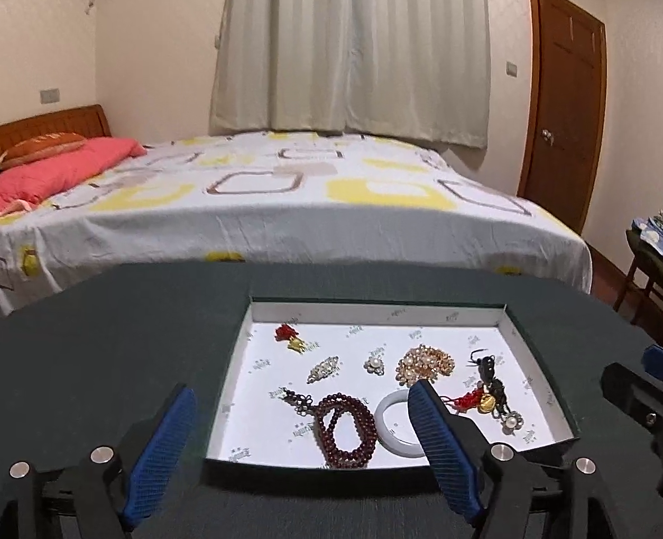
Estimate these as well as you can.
estimated depth of the spot at pixel 486,218: 58 cm
camera-to-spot at pixel 212,62 distance: 158 cm
range to the spot at pixel 64,268: 56 cm
nearer of the spot at pixel 448,415 and the spot at pixel 477,381: the spot at pixel 448,415
more distant: the spot at pixel 99,184 or the spot at pixel 71,135: the spot at pixel 71,135
point-to-point distance the spot at pixel 99,184–the spot at pixel 212,62: 122 cm
the spot at pixel 64,268 to the spot at pixel 477,381 straight line: 82 cm
